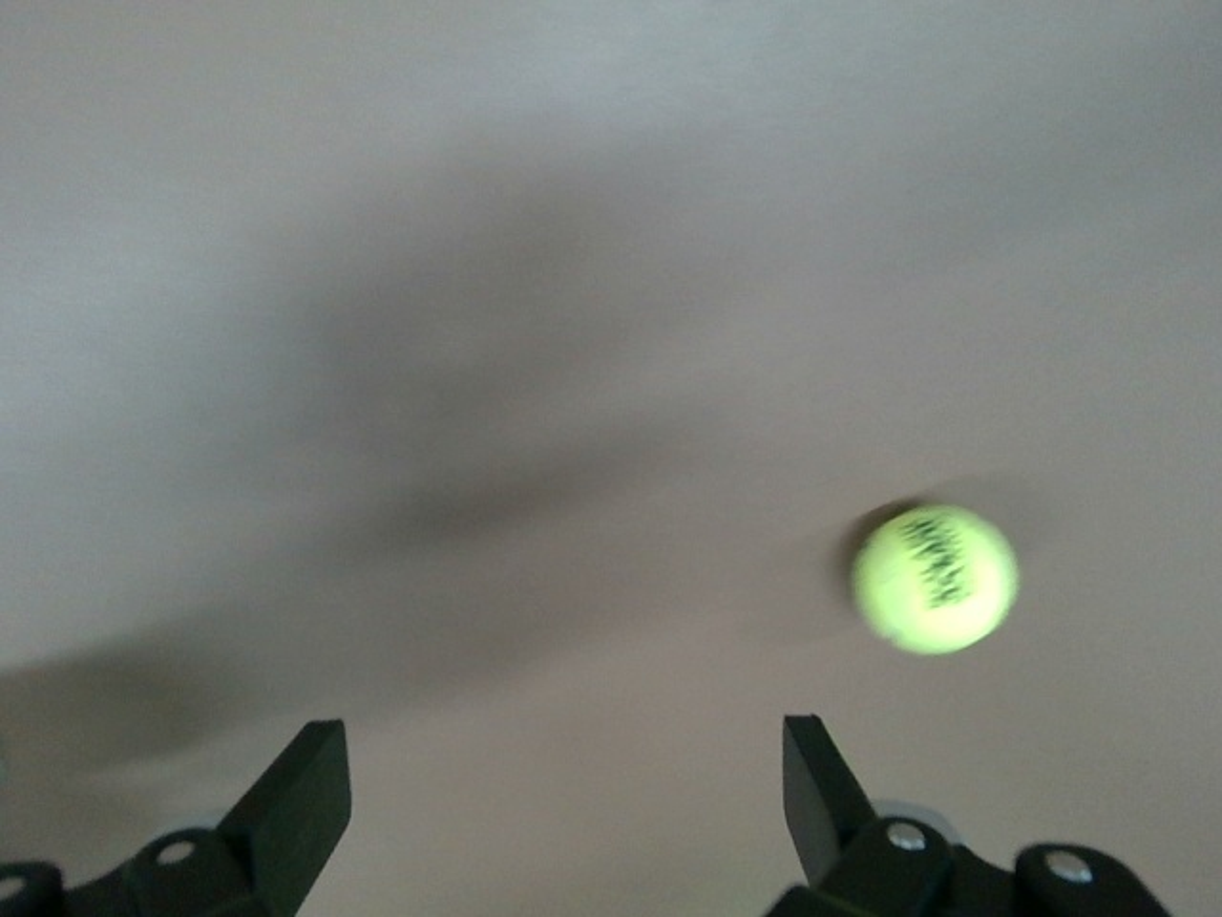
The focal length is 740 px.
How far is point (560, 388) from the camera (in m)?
0.350
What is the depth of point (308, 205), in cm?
31.2
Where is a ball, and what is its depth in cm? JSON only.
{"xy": [936, 575], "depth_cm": 33.7}
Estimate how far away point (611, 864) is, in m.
0.496
